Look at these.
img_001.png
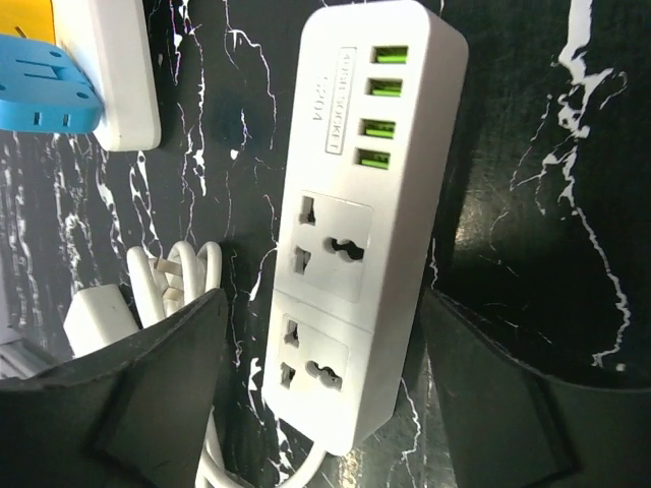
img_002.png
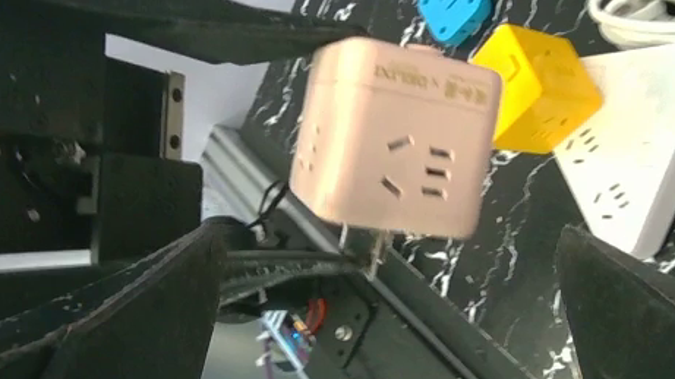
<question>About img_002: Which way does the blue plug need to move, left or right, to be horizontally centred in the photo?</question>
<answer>Left</answer>
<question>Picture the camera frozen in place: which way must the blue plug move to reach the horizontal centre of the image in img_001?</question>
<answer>Right</answer>
